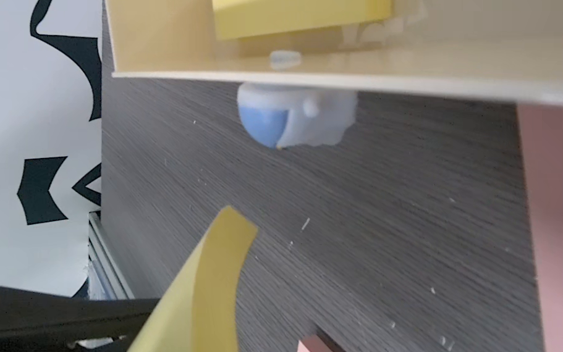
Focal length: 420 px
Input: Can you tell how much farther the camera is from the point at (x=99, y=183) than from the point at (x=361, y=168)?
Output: 17.0 inches.
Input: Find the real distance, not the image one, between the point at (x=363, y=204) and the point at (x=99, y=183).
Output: 21.2 inches.
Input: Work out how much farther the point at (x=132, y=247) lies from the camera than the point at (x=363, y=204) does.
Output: 11.2 inches.
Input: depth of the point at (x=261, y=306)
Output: 10.4 inches.
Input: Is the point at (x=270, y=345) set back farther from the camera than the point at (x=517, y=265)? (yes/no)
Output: Yes.
